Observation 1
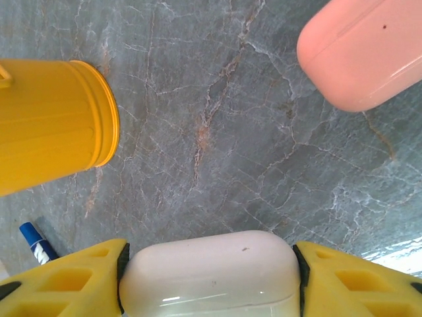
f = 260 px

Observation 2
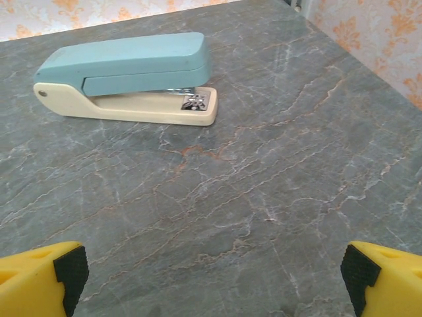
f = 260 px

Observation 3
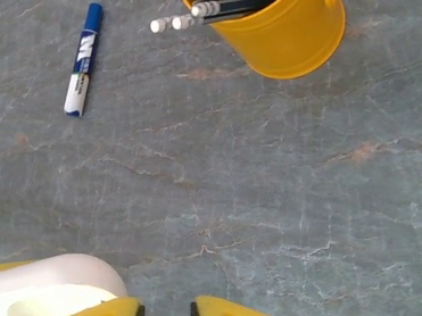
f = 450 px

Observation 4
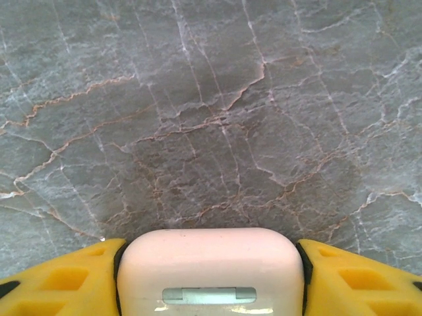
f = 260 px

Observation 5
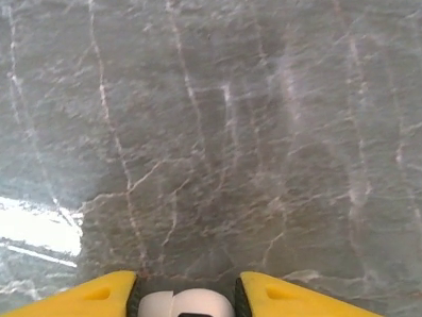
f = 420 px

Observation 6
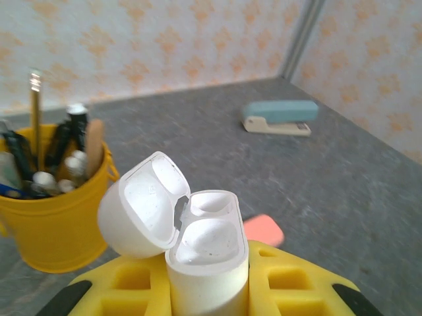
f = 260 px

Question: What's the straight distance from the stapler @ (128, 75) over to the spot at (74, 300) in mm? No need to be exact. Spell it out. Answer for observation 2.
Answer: one hundred fifty-four millimetres

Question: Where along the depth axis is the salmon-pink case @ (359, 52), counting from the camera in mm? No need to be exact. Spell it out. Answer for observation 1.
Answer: ninety-four millimetres

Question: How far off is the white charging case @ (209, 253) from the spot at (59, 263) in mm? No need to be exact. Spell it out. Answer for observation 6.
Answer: two hundred thirty-nine millimetres

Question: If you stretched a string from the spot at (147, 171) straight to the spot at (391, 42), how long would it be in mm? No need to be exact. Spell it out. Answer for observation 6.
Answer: seven hundred twenty millimetres

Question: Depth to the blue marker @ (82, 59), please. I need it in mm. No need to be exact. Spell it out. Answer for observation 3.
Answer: four hundred seventy millimetres

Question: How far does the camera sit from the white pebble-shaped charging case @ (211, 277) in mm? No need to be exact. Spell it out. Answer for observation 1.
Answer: seventy-four millimetres

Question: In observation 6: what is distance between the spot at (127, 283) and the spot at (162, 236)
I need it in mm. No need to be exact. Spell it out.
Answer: eighteen millimetres

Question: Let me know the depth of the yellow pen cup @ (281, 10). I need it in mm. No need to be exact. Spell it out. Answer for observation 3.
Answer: two hundred eighty-four millimetres

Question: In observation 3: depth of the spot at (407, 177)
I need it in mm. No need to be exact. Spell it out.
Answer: three hundred thirty-four millimetres

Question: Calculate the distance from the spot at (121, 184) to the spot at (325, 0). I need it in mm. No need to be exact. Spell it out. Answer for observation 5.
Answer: fifty-eight millimetres

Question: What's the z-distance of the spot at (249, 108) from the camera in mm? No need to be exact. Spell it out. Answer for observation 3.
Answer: three hundred ninety-six millimetres

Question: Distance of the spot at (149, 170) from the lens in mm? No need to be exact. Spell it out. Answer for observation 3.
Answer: four hundred twenty-nine millimetres

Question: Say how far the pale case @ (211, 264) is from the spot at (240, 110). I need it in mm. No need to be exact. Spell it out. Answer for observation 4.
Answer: forty-nine millimetres

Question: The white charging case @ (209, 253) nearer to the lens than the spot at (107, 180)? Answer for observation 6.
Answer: yes

